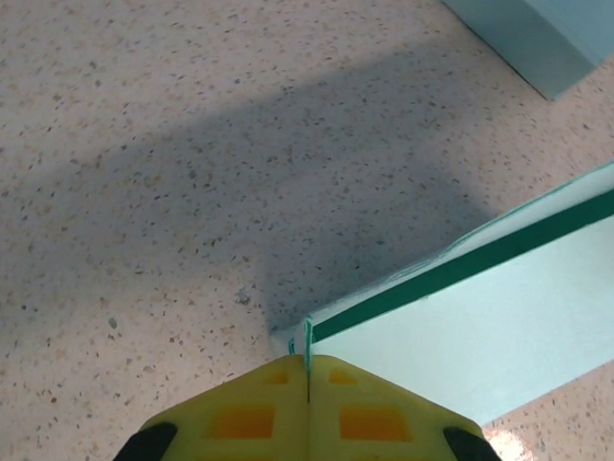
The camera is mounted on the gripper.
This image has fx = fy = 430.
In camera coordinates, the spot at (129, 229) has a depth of 22 centimeters.
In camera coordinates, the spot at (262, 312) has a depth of 22 centimeters.
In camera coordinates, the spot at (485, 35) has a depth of 28 centimeters.
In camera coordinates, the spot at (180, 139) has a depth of 23 centimeters.
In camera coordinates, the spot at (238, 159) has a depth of 24 centimeters.
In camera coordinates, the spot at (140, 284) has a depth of 21 centimeters.
